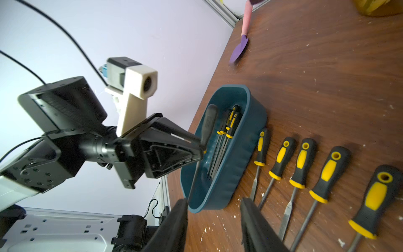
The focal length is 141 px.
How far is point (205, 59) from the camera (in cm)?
65.0
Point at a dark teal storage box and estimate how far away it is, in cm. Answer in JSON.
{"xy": [239, 174], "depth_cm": 26.8}
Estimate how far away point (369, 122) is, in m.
0.152
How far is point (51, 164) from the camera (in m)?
0.186
